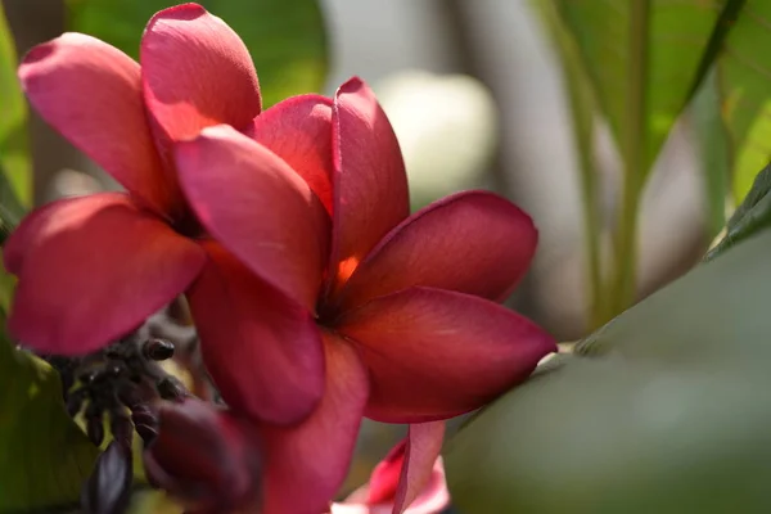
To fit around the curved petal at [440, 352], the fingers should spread 2.4 centimetres.
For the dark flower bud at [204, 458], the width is 1.8 centimetres.
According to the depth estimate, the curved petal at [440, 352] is 27.5 centimetres from the camera.
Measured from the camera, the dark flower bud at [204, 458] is 25.8 centimetres away.
